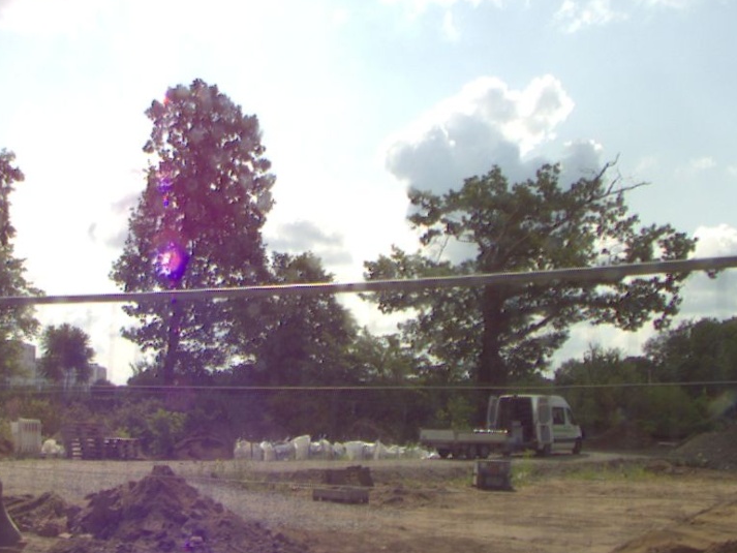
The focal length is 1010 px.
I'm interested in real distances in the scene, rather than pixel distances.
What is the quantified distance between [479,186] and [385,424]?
2144cm

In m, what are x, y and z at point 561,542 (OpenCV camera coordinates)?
(3.37, 4.56, 18.64)

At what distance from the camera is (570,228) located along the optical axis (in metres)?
67.8

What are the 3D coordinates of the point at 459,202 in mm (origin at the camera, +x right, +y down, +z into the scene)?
(5987, -4854, 74417)

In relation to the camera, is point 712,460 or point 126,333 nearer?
point 712,460

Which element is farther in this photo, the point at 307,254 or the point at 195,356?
the point at 195,356

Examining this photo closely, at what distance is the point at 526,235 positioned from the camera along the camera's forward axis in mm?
67972

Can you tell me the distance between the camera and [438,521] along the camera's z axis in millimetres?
20940

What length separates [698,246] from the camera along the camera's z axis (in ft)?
206

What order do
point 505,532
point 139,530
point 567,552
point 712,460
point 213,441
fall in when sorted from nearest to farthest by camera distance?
point 139,530, point 567,552, point 505,532, point 213,441, point 712,460

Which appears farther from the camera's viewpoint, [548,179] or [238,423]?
[548,179]

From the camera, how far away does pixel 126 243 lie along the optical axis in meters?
64.6

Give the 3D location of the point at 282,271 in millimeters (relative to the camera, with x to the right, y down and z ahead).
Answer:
(-4924, -318, 58348)

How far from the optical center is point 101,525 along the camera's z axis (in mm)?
12777

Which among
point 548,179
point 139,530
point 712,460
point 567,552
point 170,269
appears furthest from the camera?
point 548,179

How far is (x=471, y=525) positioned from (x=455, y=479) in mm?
13721

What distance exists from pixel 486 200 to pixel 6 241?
3223 centimetres

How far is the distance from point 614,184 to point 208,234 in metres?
26.1

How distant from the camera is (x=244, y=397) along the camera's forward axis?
57.4 metres

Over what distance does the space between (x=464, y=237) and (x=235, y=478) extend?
128 ft

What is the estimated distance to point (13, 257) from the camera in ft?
204

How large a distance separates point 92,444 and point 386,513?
510 inches

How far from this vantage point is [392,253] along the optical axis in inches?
2677
